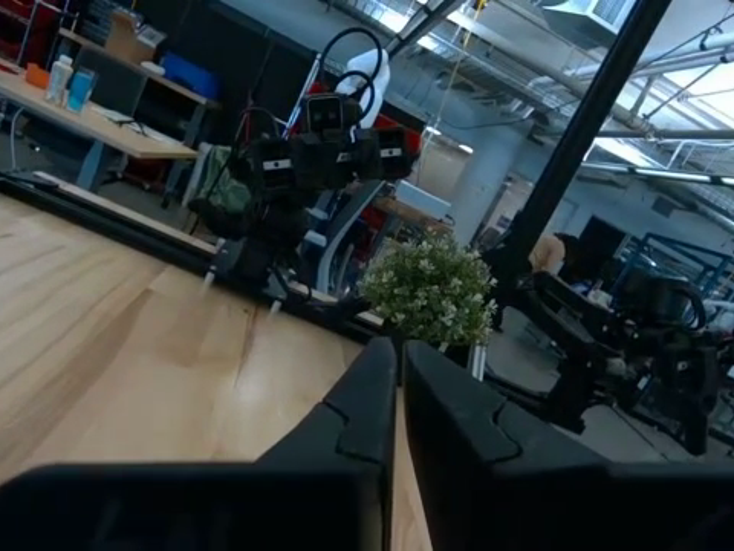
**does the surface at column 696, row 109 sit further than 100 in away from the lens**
yes

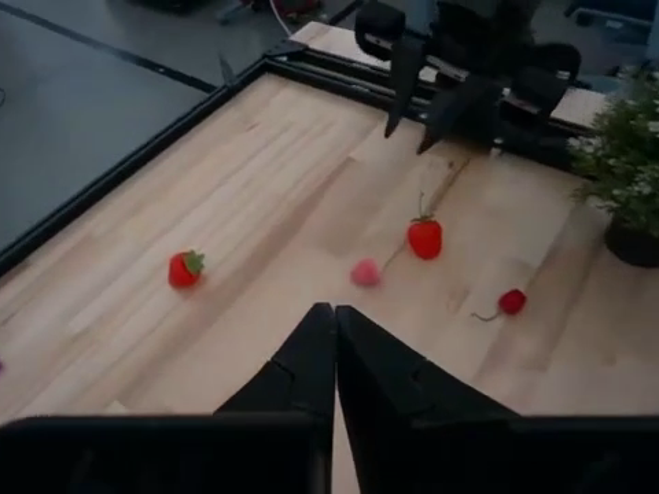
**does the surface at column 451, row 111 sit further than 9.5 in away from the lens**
yes

